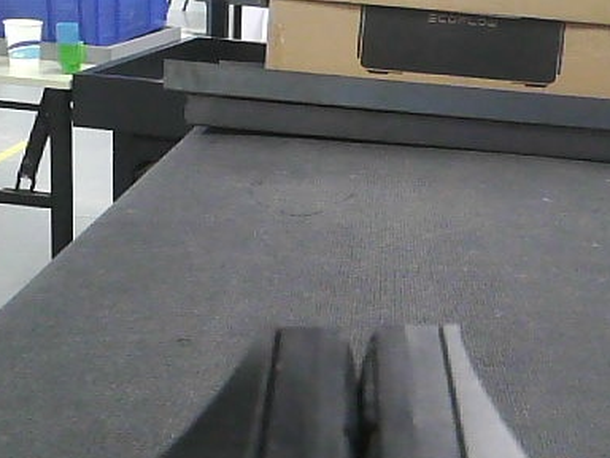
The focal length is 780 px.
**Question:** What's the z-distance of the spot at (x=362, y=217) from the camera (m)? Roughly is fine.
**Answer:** The depth is 0.71 m.

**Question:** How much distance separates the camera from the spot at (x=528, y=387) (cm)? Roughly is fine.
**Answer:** About 46 cm from the camera.

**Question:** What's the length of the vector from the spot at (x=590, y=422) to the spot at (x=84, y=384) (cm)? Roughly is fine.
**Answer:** Approximately 27 cm.

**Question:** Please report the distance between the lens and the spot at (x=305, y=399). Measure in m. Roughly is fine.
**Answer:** Depth: 0.09 m.

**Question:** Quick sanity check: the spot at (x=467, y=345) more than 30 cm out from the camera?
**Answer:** Yes.

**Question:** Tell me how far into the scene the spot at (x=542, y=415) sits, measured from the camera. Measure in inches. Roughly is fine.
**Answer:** Around 17 in.

